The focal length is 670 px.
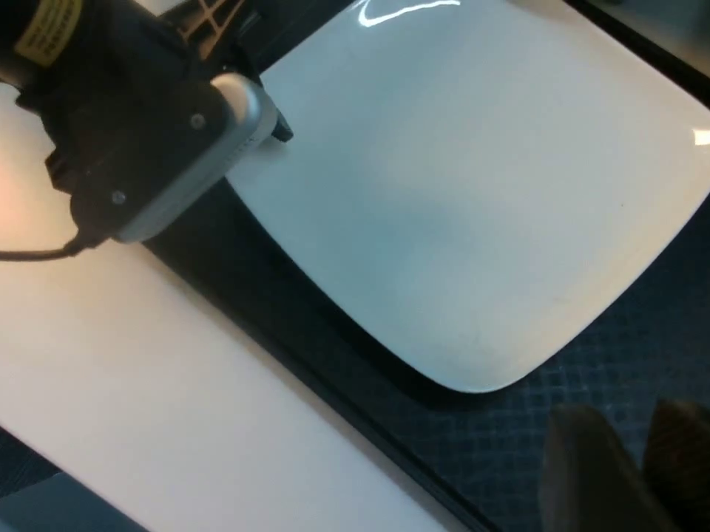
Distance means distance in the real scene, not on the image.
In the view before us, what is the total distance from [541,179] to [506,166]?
2.3cm

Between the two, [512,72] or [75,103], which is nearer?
[75,103]

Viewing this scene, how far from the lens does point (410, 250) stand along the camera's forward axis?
0.386 metres

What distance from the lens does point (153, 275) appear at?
1.267 ft

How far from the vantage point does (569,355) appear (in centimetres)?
36.5

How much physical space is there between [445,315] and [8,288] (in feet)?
0.808

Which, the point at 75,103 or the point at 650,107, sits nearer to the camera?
the point at 75,103

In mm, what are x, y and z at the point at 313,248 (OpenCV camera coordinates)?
(-24, -10, 389)

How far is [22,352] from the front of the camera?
1.224 ft

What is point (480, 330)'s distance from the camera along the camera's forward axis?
368 millimetres

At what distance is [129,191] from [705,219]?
0.319 metres

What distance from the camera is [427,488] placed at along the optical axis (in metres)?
0.344

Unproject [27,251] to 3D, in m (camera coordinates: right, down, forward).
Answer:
(-0.187, -0.008, 0.394)

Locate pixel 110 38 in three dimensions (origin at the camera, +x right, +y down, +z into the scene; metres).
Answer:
(-0.099, -0.092, 0.278)

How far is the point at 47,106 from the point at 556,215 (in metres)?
0.270

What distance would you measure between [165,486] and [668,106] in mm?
365

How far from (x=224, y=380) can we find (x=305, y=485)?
0.232 feet

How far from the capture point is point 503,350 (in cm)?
36.2

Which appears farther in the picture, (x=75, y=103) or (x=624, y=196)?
(x=624, y=196)

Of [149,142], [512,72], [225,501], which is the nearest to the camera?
[149,142]

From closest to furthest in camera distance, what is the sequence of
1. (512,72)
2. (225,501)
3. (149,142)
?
(149,142) < (225,501) < (512,72)

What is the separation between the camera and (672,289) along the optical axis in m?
0.376

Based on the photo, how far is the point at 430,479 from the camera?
345 mm
